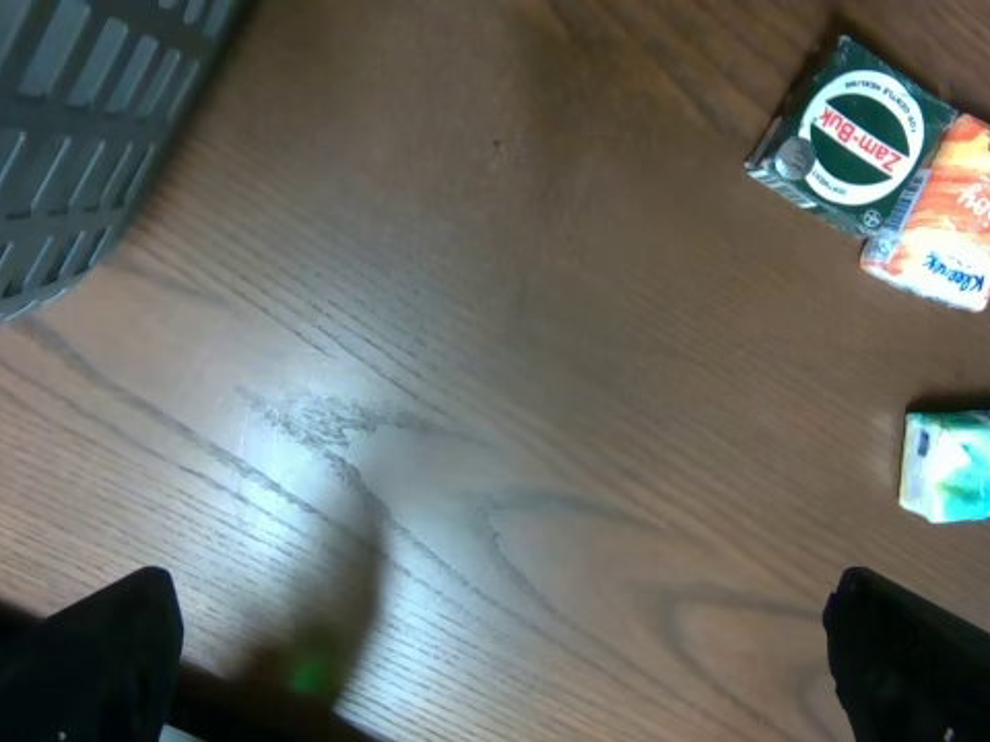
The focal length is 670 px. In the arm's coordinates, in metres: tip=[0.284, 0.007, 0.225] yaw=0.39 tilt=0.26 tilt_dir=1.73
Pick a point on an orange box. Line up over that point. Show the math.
Orange box: at (943, 254)
Going straight down, the gripper lands at: (466, 343)
Error right in the image ≈ 0.211 m
Error up in the image ≈ 0.046 m
Image right, in the arm's axes = (cos(yaw), sin(yaw)) = (cos(0.39), sin(0.39)) = (0.925, 0.380)
Image up, in the arm's axes = (-sin(yaw), cos(yaw)) = (-0.380, 0.925)
Move = error right * image right + error up * image up = 0.211 * (0.925, 0.380) + 0.046 * (-0.380, 0.925) = (0.178, 0.123) m
Target = tip + move = (0.284, 0.007) + (0.178, 0.123) = (0.462, 0.130) m
Length of the move = sqrt(0.178^2 + 0.123^2) = 0.216 m
Lined up before moving (within 0.02 m)? 0.216 >= 0.02, so no
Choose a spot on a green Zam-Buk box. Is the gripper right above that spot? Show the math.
Green Zam-Buk box: at (852, 137)
Going straight down, the gripper lands at: (466, 343)
Error right in the image ≈ 0.166 m
Error up in the image ≈ 0.096 m
Image right, in the arm's axes = (cos(yaw), sin(yaw)) = (cos(0.39), sin(0.39)) = (0.925, 0.380)
Image up, in the arm's axes = (-sin(yaw), cos(yaw)) = (-0.380, 0.925)
Move = error right * image right + error up * image up = 0.166 * (0.925, 0.380) + 0.096 * (-0.380, 0.925) = (0.117, 0.152) m
Target = tip + move = (0.284, 0.007) + (0.117, 0.152) = (0.401, 0.159) m
Length of the move = sqrt(0.117^2 + 0.152^2) = 0.192 m
Lined up (within 0.02 m)? 0.192 >= 0.02, so no
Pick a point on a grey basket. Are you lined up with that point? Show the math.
Grey basket: at (9, 99)
Going straight down, the gripper lands at: (466, 343)
Error right in the image ≈ -0.115 m
Error up in the image ≈ 0.083 m
Image right, in the arm's axes = (cos(yaw), sin(yaw)) = (cos(0.39), sin(0.39)) = (0.925, 0.380)
Image up, in the arm's axes = (-sin(yaw), cos(yaw)) = (-0.380, 0.925)
Move = error right * image right + error up * image up = -0.115 * (0.925, 0.380) + 0.083 * (-0.380, 0.925) = (-0.138, 0.033) m
Target = tip + move = (0.284, 0.007) + (-0.138, 0.033) = (0.146, 0.040) m
Length of the move = sqrt((-0.138)^2 + 0.033^2) = 0.142 m
Lined up (within 0.02 m)? 0.142 >= 0.02, so no
